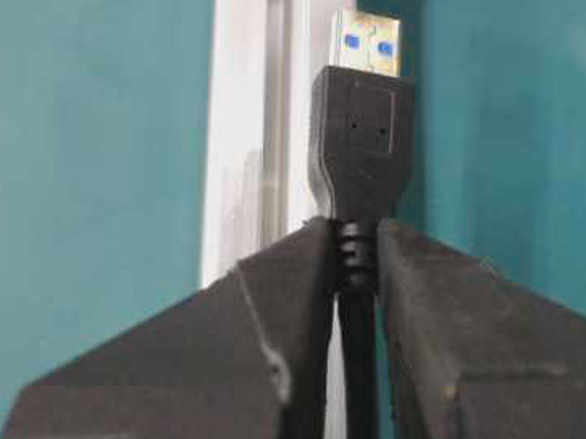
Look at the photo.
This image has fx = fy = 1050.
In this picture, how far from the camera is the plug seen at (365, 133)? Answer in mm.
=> 166
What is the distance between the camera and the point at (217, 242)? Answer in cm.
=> 20
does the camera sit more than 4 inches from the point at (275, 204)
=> yes
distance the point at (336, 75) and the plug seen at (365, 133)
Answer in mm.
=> 10
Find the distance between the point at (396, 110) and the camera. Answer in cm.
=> 17
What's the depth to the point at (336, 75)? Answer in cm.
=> 17
